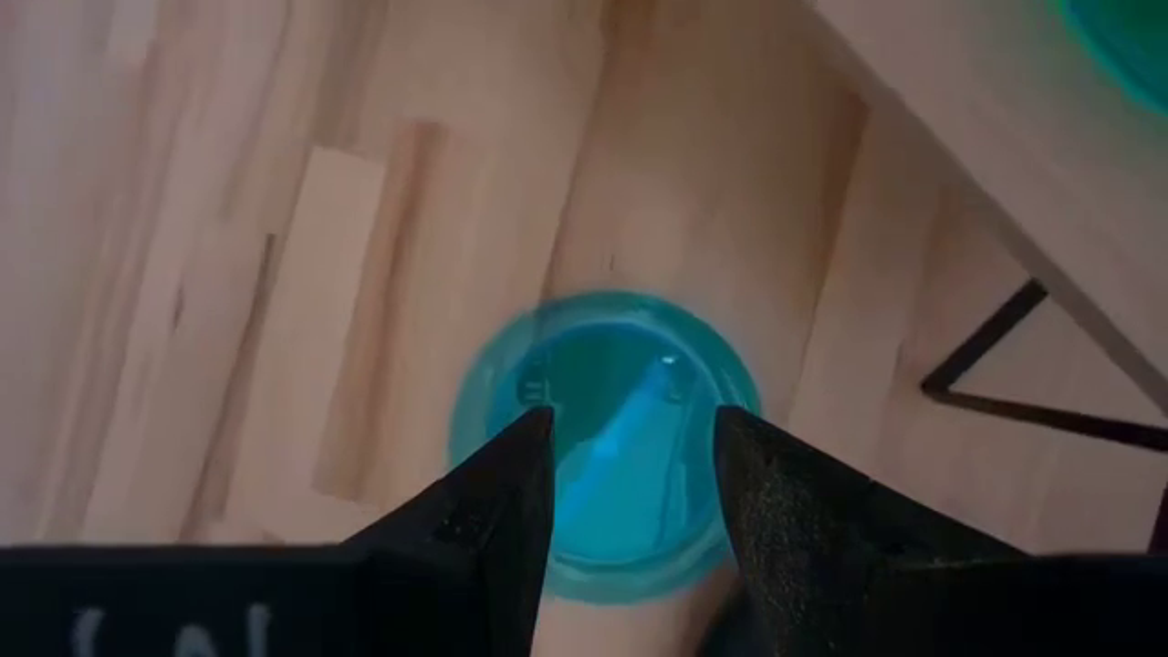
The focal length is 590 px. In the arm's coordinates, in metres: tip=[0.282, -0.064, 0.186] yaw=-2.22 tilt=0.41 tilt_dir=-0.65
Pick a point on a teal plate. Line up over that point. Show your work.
Teal plate: pixel (610, 356)
Going straight down, the gripper lands at: (609, 394)
Gap right in the picture: about 0.000 m
Gap up in the picture: about 0.019 m
Picture right, in the arm's axes = (cos(yaw), sin(yaw)) = (cos(-2.22), sin(-2.22)) = (-0.605, -0.797)
Picture up, in the arm's axes = (-sin(yaw), cos(yaw)) = (0.797, -0.605)
Move = gap right * picture right + gap up * picture up = 0.000 * (-0.605, -0.797) + 0.019 * (0.797, -0.605) = (0.015, -0.011) m
Target = tip + move = (0.282, -0.064) + (0.015, -0.011) = (0.297, -0.075) m
Length of the move = sqrt(0.015^2 + (-0.011)^2) = 0.019 m
Lined up to begin with (within 0.02 m)? 0.019 < 0.02, so yes
